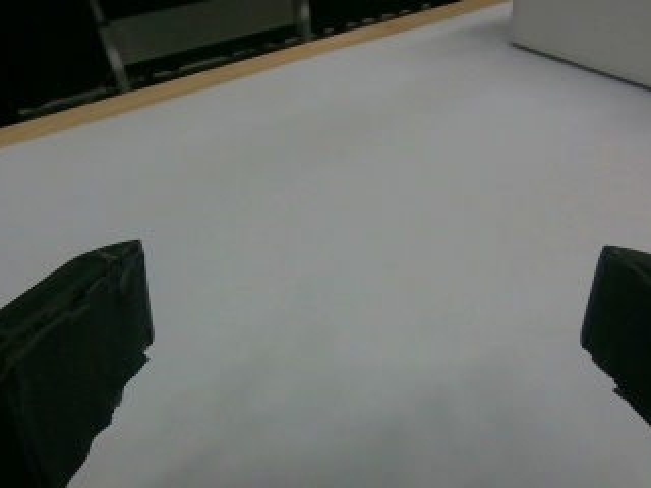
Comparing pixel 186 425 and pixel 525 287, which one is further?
pixel 525 287

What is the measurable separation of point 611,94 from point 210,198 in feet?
1.09

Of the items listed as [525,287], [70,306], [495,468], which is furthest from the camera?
[525,287]

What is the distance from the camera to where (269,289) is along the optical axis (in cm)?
22.2

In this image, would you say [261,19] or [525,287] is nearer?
[525,287]

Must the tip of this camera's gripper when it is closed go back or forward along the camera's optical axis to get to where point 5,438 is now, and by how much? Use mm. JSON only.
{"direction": "back", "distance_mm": 57}

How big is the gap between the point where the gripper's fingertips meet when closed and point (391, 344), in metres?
0.09

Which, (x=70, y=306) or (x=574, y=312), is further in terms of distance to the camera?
(x=574, y=312)

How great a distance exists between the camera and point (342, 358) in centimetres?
19.0

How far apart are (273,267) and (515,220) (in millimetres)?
139

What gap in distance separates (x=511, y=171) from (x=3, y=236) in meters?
0.32

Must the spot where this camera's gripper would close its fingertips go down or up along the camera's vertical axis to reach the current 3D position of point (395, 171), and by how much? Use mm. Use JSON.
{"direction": "up", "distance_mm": 56}

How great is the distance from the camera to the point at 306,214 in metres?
0.27

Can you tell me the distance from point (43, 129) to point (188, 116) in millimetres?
148

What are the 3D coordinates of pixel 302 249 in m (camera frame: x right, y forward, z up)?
(-0.013, 0.243, -0.003)

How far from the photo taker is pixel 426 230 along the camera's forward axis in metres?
0.25

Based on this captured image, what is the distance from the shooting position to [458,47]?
1.503 ft

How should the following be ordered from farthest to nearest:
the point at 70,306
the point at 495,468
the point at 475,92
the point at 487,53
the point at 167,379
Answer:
the point at 487,53 → the point at 475,92 → the point at 167,379 → the point at 495,468 → the point at 70,306

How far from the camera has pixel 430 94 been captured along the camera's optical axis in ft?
1.24

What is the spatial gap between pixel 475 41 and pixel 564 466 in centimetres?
43.8

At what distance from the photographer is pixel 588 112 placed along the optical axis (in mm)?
340

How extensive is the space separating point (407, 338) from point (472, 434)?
0.05 m

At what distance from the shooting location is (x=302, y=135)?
0.34 m

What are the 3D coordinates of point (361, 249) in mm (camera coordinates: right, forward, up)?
(19, 240, -3)

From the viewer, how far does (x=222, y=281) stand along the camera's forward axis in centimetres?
22.8

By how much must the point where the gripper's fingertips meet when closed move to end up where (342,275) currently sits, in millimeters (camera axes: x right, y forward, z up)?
(-1, 113, -8)

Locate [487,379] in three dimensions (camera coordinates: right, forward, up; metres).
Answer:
(0.066, 0.179, -0.055)
